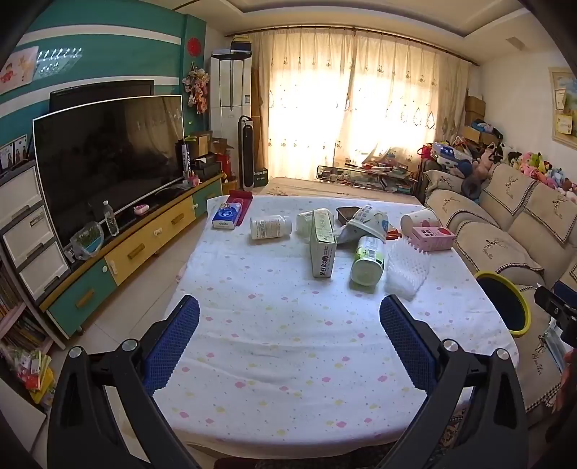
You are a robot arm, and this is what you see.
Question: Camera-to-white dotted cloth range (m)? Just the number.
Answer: 0.24

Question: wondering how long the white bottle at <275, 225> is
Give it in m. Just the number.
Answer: 0.09

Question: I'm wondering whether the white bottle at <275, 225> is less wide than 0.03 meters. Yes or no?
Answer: No

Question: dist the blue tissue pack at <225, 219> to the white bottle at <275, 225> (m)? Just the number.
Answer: 0.13

